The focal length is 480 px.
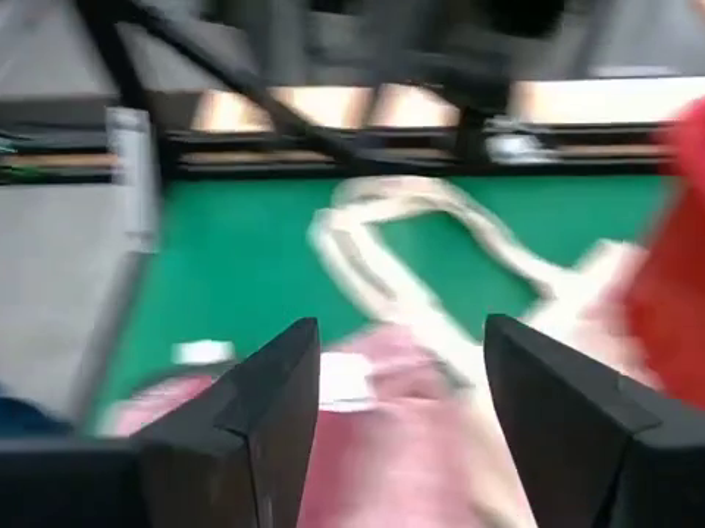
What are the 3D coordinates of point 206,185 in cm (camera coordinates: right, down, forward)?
(-18.1, -9.7, 59.1)

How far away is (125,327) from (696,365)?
1.599 ft

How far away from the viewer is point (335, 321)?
0.46 meters

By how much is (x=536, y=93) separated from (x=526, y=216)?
230 millimetres

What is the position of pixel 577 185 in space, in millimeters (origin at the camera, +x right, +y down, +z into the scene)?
(259, -90, 548)

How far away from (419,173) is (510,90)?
5.57 inches

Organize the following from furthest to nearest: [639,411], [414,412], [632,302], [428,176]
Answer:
1. [428,176]
2. [632,302]
3. [414,412]
4. [639,411]

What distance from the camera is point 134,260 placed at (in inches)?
20.64

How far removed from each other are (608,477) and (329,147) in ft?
1.71

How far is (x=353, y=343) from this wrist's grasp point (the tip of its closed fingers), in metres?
0.24

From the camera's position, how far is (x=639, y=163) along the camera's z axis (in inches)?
21.71

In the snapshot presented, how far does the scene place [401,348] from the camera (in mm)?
335

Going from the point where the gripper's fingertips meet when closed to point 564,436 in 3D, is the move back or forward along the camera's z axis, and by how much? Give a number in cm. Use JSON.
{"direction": "back", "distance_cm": 3.5}

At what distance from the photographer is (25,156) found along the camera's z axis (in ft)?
2.00

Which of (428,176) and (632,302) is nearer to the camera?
(632,302)

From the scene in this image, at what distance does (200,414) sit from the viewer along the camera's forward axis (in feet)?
0.21

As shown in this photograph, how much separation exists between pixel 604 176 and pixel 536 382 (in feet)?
1.82

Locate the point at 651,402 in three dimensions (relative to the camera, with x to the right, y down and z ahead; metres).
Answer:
(0.043, 0.020, 0.069)

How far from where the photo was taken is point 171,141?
1.857 ft

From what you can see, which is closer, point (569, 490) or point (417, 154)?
point (569, 490)

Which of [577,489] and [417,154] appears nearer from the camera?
[577,489]

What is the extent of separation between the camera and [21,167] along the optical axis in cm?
59.5

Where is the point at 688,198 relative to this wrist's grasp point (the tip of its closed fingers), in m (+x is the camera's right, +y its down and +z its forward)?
(0.205, -0.060, 0.194)

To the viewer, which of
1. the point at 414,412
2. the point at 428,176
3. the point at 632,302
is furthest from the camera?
the point at 428,176

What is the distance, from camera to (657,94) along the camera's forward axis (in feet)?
2.08

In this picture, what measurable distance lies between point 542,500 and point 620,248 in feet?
1.54

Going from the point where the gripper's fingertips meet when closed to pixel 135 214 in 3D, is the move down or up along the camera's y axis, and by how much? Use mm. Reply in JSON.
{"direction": "up", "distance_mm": 71}
